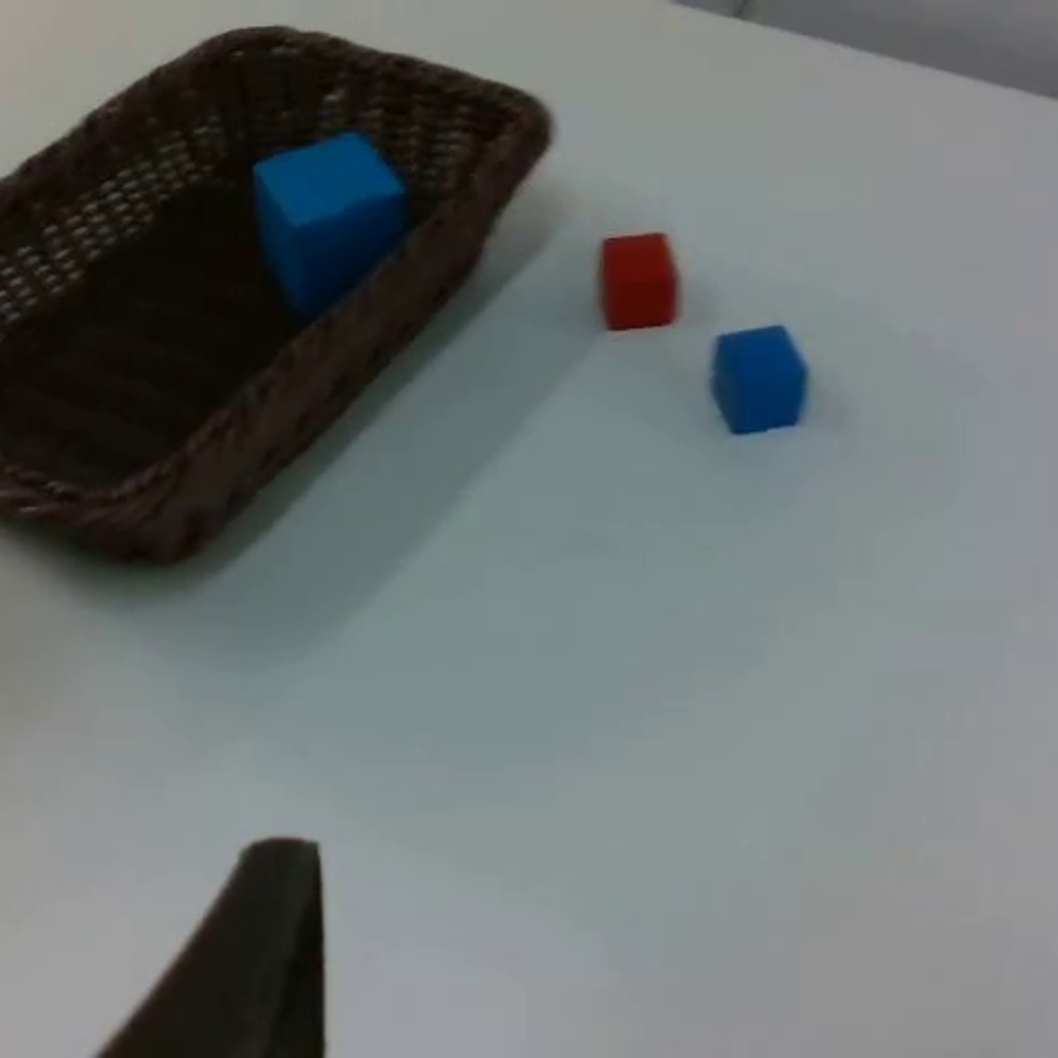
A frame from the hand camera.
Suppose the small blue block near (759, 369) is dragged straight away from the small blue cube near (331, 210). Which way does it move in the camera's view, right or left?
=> right
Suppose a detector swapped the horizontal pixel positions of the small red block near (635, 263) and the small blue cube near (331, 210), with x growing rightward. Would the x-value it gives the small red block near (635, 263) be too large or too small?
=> too small
